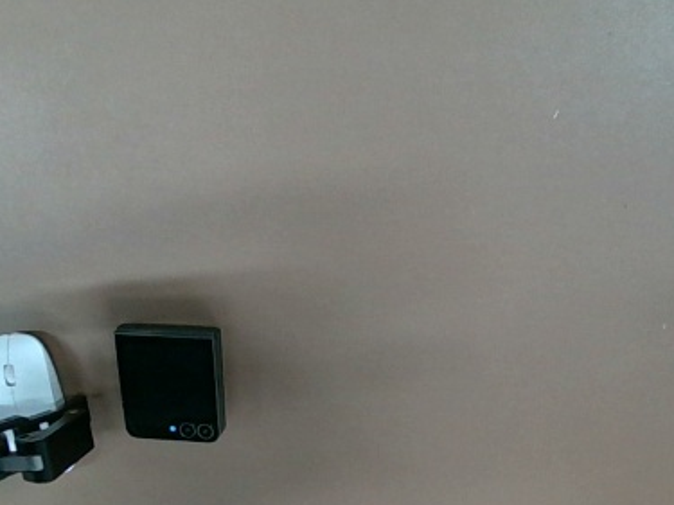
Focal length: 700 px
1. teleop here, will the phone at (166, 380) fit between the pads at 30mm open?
no
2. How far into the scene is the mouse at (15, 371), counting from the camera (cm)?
about 49.4cm
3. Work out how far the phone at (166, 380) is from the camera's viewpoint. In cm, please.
about 48.8cm
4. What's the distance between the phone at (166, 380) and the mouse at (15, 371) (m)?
about 0.110m
